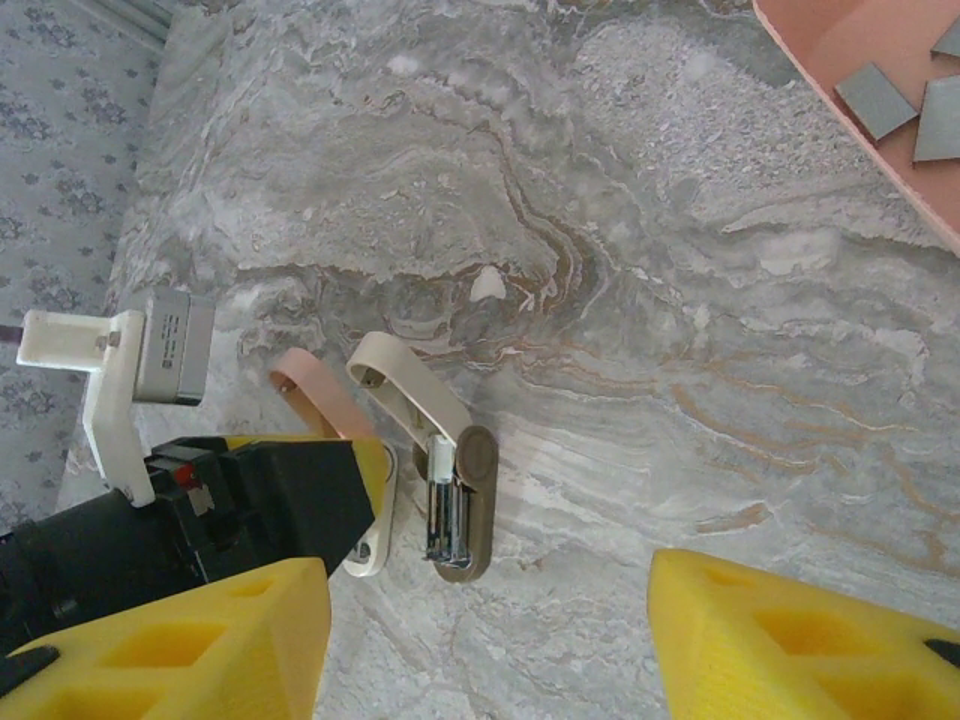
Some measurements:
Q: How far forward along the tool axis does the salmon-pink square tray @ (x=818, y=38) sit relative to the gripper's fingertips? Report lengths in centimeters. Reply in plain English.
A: The salmon-pink square tray @ (x=818, y=38) lies ahead of the gripper tips, along the gripper axis, by 16.2 cm.
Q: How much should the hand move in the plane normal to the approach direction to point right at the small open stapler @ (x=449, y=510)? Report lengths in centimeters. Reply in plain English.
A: Aligning the claw with the small open stapler @ (x=449, y=510) in the gripper's frame takes 1.4 cm to the left and 8.8 cm down.
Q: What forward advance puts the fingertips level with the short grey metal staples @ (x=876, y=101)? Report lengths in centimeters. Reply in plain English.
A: The approach-axis offset between the TCP and the short grey metal staples @ (x=876, y=101) is 13.5 cm.
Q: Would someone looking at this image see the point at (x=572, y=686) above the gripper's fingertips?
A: No.
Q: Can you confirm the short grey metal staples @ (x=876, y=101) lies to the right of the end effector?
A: yes
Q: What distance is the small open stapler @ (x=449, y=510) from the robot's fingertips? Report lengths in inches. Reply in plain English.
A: The straight-line distance between the gripper tips and the small open stapler @ (x=449, y=510) is 6.0 in.
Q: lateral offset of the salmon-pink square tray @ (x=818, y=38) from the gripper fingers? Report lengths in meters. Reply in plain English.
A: Measured left/right from the fingertips, the salmon-pink square tray @ (x=818, y=38) sits 0.117 m to the right.
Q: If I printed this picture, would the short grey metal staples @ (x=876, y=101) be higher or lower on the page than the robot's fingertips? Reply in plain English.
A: The short grey metal staples @ (x=876, y=101) is higher in the picture.
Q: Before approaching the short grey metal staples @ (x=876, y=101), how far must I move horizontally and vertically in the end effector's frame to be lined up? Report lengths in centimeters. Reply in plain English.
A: Aligning the claw with the short grey metal staples @ (x=876, y=101) in the end effector's frame takes 12.7 cm to the right and 6.8 cm up.
